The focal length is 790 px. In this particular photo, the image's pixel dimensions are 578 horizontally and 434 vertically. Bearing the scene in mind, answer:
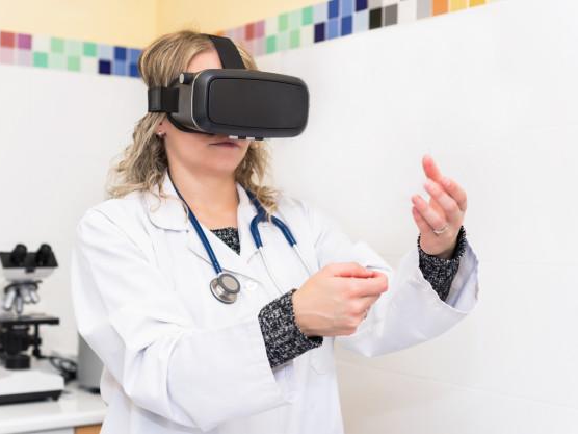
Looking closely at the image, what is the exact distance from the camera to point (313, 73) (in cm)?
211

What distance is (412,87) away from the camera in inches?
71.2

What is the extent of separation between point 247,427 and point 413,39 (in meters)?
0.94

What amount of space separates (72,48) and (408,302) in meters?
1.65

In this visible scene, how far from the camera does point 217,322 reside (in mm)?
1391

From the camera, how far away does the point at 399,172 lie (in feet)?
6.02

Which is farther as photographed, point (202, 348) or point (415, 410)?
point (415, 410)

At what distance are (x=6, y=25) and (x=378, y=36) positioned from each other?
1.26 m

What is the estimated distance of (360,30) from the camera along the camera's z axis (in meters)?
1.97

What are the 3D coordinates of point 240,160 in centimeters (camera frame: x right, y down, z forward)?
(-9, -11, 154)

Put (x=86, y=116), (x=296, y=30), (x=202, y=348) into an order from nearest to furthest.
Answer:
(x=202, y=348) < (x=296, y=30) < (x=86, y=116)

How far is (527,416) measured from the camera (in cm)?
153

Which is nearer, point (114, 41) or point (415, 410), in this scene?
point (415, 410)

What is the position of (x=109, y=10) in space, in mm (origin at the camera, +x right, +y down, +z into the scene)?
(-612, -702, 2698)

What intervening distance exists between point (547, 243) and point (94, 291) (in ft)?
2.77

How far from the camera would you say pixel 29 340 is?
216 cm

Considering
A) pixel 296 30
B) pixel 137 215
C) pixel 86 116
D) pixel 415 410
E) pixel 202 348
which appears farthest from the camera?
pixel 86 116

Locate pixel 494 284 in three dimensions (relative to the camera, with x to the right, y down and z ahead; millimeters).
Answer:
(415, 136, 1609)

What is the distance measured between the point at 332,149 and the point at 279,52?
1.26 feet

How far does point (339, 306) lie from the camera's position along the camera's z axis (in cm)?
112

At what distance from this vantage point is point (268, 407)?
47.2 inches

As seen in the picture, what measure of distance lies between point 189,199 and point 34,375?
2.70 feet

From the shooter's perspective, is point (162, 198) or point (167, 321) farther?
point (162, 198)
